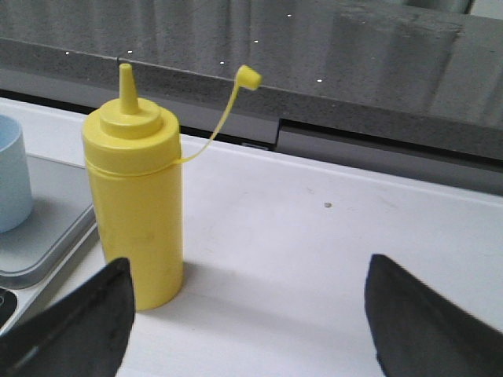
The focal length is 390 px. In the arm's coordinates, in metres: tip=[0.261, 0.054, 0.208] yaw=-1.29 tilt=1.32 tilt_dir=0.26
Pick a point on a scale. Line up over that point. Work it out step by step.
Scale: pixel (39, 249)
Going straight down, the gripper lands: below the picture
Error right in the picture ≈ -0.170 m
Error up in the picture ≈ 0.154 m
Picture right, in the arm's axes = (cos(yaw), sin(yaw)) = (cos(-1.29), sin(-1.29)) = (0.277, -0.961)
Picture up, in the arm's axes = (-sin(yaw), cos(yaw)) = (0.961, 0.277)
Move = error right * picture right + error up * picture up = -0.170 * (0.277, -0.961) + 0.154 * (0.961, 0.277) = (0.101, 0.206) m
New position = tip + move = (0.261, 0.054) + (0.101, 0.206) = (0.362, 0.260) m
Length of the move = sqrt(0.101^2 + 0.206^2) = 0.229 m
Lined up already (within 0.02 m)? 0.229 >= 0.02, so no
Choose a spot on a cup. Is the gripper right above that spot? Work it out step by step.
Cup: pixel (16, 200)
Going straight down, the gripper lands: below the picture
Error right in the picture ≈ -0.190 m
Error up in the picture ≈ 0.176 m
Picture right, in the arm's axes = (cos(yaw), sin(yaw)) = (cos(-1.29), sin(-1.29)) = (0.277, -0.961)
Picture up, in the arm's axes = (-sin(yaw), cos(yaw)) = (0.961, 0.277)
Move = error right * picture right + error up * picture up = -0.190 * (0.277, -0.961) + 0.176 * (0.961, 0.277) = (0.117, 0.231) m
New position = tip + move = (0.261, 0.054) + (0.117, 0.231) = (0.378, 0.285) m
Length of the move = sqrt(0.117^2 + 0.231^2) = 0.259 m
Lined up (within 0.02 m)? 0.259 >= 0.02, so no
